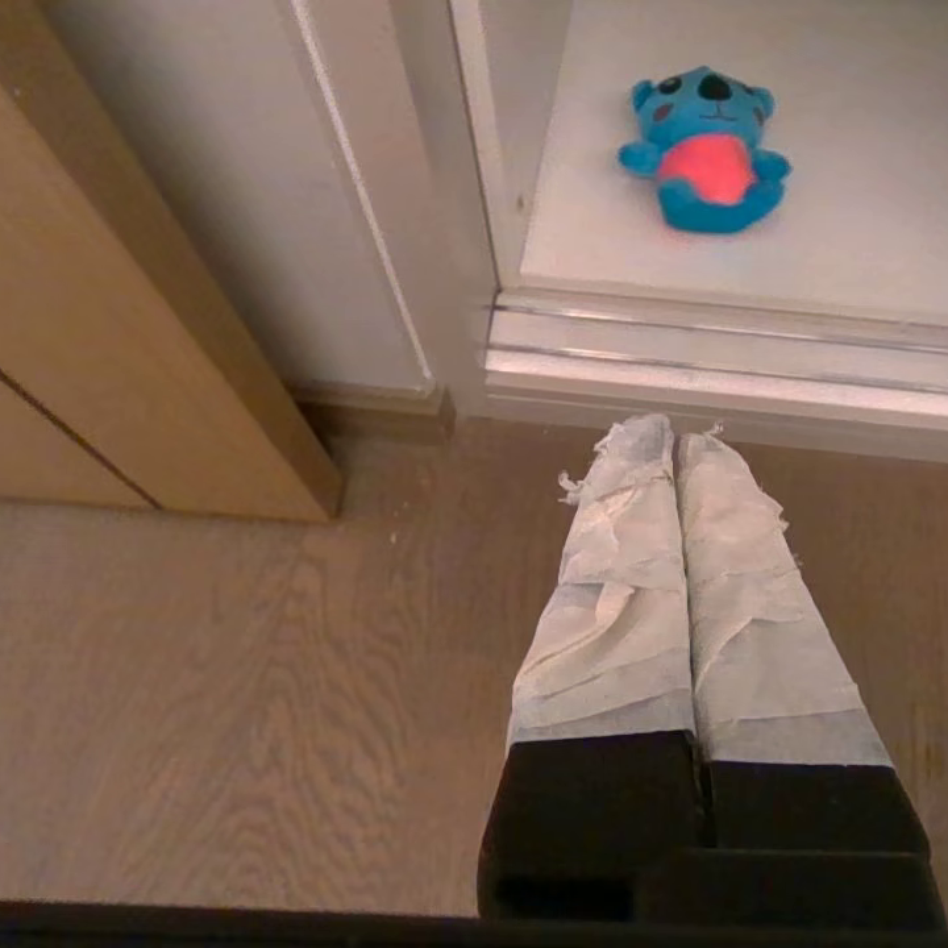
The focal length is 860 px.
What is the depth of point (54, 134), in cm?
37.8
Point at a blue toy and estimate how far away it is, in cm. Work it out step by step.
Location: (703, 113)
Edges: (682, 74), (721, 232)
Size in the image = sqrt((721 - 682)**2 + (232 - 74)**2) = 163 px
Real size ~ 15.0 cm
Distance = focal length * real size / size in the image = 860 * 15.0 / 163 = 79.1 cm
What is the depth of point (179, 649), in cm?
74.1
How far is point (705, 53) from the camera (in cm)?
90.0
